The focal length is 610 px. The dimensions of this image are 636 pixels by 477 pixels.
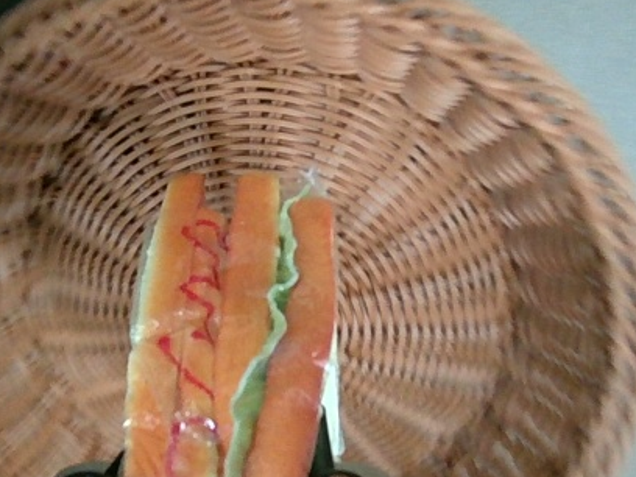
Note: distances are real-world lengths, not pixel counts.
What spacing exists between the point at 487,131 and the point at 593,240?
5.1 centimetres

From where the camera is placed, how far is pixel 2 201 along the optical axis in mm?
245

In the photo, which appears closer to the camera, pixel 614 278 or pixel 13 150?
pixel 614 278

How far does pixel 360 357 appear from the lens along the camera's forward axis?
0.272 m

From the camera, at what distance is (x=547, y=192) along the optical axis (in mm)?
212

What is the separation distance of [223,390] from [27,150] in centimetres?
16.3

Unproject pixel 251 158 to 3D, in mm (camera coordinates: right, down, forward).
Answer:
(-27, -32, 243)

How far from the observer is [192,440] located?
0.119 m

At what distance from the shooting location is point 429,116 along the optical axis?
232 millimetres

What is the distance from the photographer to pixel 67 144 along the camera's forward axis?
248 mm

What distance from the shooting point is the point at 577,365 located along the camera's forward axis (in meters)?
0.235

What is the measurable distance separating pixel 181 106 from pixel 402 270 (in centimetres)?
11.3

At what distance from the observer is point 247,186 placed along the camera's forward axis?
15.7 cm

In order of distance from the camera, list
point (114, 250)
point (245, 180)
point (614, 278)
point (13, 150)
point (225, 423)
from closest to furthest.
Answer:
point (225, 423) → point (245, 180) → point (614, 278) → point (13, 150) → point (114, 250)

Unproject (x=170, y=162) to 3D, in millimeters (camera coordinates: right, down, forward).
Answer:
(-61, -31, 245)

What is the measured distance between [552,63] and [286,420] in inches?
7.31

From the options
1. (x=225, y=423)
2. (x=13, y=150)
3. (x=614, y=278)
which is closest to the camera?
(x=225, y=423)

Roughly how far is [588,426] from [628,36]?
0.148m

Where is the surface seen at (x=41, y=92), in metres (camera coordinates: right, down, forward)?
(-0.101, -0.053, 0.215)

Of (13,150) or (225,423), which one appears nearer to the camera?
(225,423)

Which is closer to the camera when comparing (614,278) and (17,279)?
(614,278)

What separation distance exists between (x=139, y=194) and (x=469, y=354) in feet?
0.520

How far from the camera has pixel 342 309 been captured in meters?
0.264
